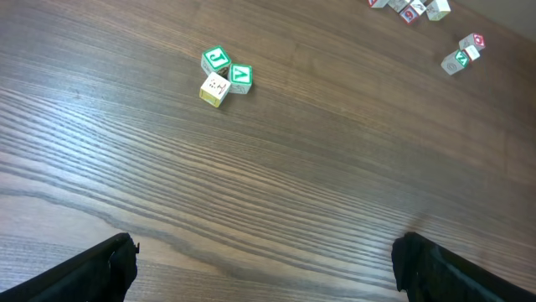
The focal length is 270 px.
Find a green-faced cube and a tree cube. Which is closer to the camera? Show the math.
Green-faced cube: at (214, 59), depth ~ 36.8 cm
Tree cube: at (473, 40), depth ~ 55.0 cm
Comparison: 36.8 < 55.0
Closer to the camera: green-faced cube
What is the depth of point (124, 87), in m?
0.353
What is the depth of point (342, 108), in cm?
44.8
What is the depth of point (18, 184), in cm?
29.6
